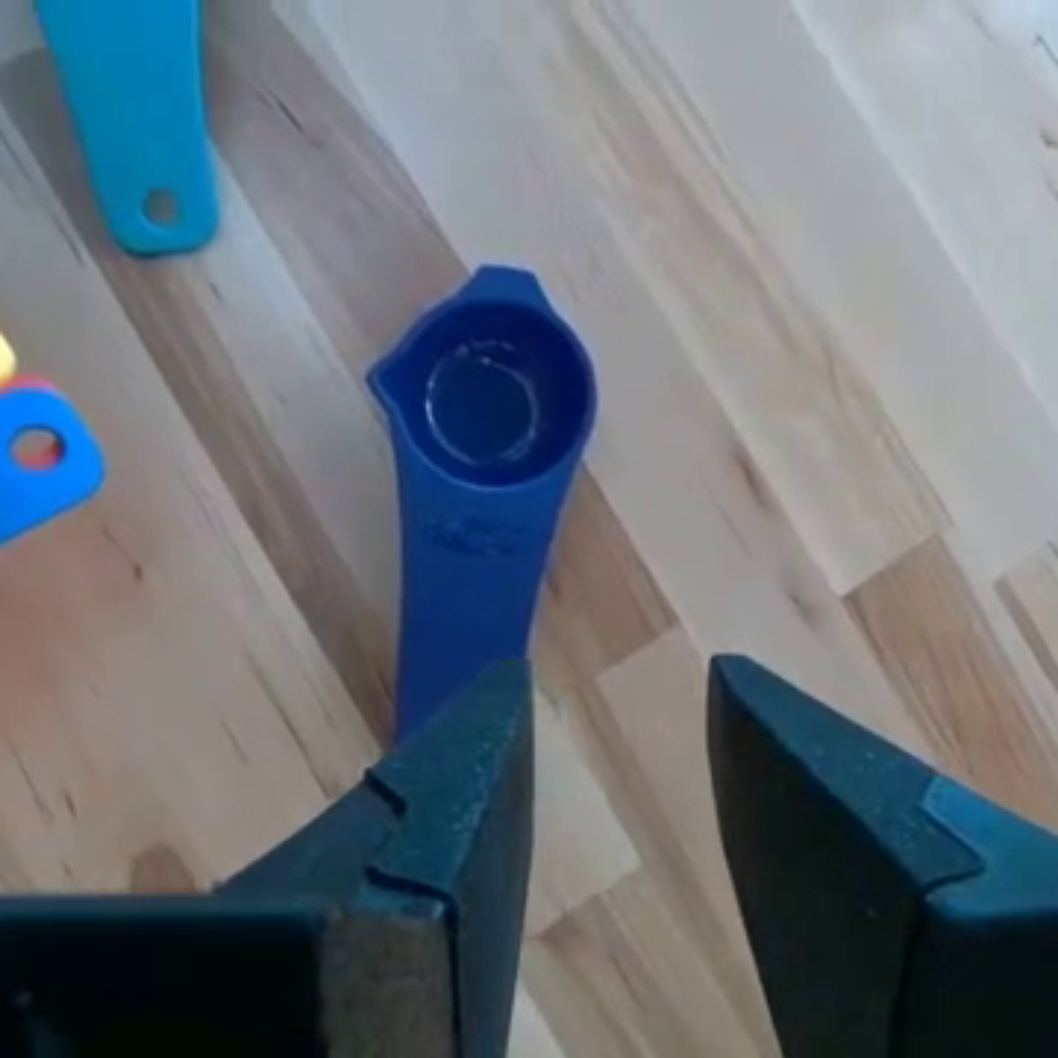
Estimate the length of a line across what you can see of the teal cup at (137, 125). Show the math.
True size: about 3.3 cm
Edges: (74, 131), (206, 119)
Apparent size = sqrt((206 - 74)^2 + (131 - 119)^2) = 133 px
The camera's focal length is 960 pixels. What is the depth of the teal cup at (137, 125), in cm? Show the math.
Depth = focal length * true size / apparent size = 960 * 3.3 / 133 = 23.8 cm
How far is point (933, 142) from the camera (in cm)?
30.1
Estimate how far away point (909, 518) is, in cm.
28.4
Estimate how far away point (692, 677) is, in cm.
26.9
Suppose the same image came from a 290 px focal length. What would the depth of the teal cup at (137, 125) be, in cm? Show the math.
Depth = focal length * true size / apparent size = 290 * 3.3 / 133 = 7.2 cm
